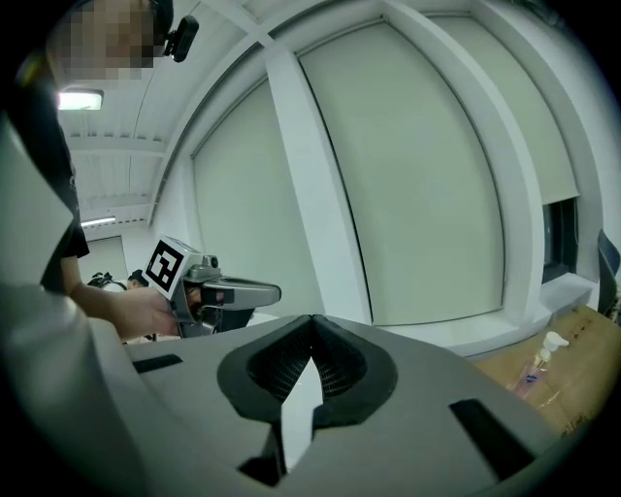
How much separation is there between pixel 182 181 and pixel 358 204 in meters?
2.246

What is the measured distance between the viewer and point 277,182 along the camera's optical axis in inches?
39.80

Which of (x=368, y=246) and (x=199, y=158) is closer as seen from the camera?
(x=368, y=246)

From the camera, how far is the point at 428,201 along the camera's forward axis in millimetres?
600

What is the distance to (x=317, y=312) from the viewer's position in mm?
1029

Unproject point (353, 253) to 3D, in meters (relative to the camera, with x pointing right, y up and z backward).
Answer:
(0.216, -0.043, -0.707)

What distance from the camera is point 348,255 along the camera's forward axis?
0.685 meters

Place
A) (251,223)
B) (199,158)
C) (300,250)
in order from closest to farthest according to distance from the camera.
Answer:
(300,250)
(251,223)
(199,158)

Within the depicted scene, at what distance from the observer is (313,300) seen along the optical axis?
1.031 m

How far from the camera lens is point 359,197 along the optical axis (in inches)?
30.00

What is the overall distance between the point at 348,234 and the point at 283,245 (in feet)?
1.771

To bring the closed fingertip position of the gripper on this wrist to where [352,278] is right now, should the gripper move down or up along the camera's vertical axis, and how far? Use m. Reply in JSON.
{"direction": "down", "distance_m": 0.109}

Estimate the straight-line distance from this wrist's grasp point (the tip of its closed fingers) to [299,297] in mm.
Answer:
1045

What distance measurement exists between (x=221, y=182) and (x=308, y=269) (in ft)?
4.195

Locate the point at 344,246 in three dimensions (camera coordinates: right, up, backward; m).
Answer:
(0.166, -0.004, -0.686)

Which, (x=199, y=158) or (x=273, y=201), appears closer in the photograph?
(x=273, y=201)

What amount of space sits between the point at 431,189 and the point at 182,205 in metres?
2.498

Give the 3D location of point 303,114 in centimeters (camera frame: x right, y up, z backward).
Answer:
(-3.8, 73.2, -65.4)

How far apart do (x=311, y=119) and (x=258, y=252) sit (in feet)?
3.402

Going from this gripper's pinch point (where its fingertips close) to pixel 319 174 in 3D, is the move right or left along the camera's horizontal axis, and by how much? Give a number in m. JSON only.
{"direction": "right", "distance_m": 0.054}

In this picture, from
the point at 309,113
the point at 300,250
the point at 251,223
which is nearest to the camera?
the point at 309,113

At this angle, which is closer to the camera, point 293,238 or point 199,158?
point 293,238

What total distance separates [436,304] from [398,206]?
1.934 feet

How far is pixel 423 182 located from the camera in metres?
0.594

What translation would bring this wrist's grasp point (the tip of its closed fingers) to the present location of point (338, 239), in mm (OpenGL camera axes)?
(142, 81, -588)

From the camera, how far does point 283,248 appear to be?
1.078 metres

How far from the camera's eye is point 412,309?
703 mm
